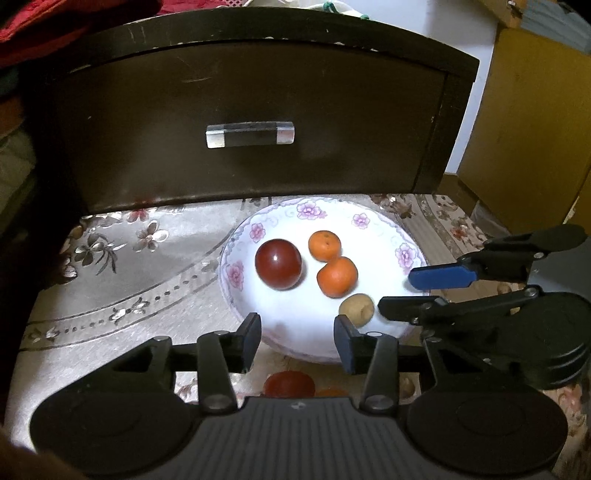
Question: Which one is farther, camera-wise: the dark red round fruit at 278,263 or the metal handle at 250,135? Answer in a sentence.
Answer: Between the dark red round fruit at 278,263 and the metal handle at 250,135, the more distant from the lens is the metal handle.

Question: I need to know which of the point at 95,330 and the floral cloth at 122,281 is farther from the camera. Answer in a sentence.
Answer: Between the floral cloth at 122,281 and the point at 95,330, the one that lies farther from the camera is the floral cloth at 122,281.

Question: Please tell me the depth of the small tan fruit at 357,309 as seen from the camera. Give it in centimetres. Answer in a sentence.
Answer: Relative to the camera, the small tan fruit at 357,309 sits at a depth of 20.5 cm.

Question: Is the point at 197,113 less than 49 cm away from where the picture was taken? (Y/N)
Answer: Y

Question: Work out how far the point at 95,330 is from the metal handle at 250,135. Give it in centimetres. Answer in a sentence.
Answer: Going straight from the point at 95,330 to the metal handle at 250,135 covers 24.0 cm.

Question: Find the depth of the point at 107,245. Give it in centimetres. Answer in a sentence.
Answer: From the viewpoint of this photo, the point at 107,245 is 26.2 cm away.

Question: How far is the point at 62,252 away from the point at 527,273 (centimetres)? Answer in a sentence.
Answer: The real-world distance between the point at 62,252 and the point at 527,273 is approximately 44.5 cm.

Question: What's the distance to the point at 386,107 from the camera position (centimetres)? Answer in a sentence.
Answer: The point at 386,107 has a depth from the camera of 27.0 cm.

